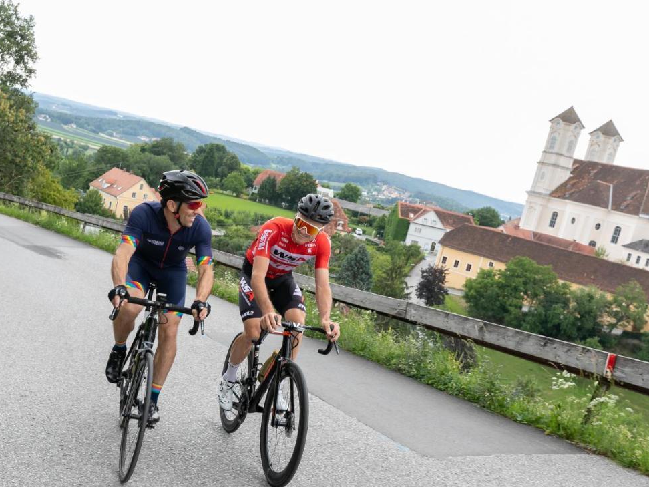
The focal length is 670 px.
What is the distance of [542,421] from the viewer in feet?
20.7

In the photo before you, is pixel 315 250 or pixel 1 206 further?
pixel 1 206

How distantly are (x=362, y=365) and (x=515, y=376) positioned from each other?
1788 mm

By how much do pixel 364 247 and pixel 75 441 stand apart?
69315 millimetres

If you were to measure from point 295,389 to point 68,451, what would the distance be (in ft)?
4.94

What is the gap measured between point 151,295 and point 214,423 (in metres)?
1.12

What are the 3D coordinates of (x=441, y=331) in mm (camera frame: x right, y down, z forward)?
(1439, 1080, 8240)

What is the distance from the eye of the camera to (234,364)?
4.99 m

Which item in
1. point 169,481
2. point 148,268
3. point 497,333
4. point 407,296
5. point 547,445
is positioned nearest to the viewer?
point 169,481

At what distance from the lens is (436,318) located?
27.4ft

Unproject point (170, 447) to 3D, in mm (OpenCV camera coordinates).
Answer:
(-1050, 1391, 4591)

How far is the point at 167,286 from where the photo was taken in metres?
4.87

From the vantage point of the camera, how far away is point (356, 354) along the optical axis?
872cm

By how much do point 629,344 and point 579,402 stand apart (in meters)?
74.7

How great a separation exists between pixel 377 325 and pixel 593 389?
3.83 m

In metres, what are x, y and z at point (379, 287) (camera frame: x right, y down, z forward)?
(5.94, 4.75, 72.00)

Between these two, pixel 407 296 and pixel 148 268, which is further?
pixel 407 296

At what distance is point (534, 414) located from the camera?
6.41 metres

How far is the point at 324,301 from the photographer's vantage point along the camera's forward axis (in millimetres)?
4799

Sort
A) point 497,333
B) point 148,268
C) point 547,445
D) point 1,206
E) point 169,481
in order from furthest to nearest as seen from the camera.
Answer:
point 1,206 → point 497,333 → point 547,445 → point 148,268 → point 169,481

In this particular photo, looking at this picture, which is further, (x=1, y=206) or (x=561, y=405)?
(x=1, y=206)

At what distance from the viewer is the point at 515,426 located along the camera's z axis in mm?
6264

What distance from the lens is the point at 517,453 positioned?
17.7 ft
